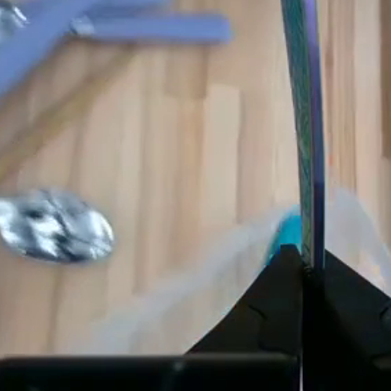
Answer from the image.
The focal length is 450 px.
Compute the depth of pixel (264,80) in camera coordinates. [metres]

The camera is 0.286 metres from pixel (264,80).

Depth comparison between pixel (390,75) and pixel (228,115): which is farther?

Probably pixel (390,75).

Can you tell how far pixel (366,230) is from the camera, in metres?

The camera is 0.300 metres from pixel (366,230).

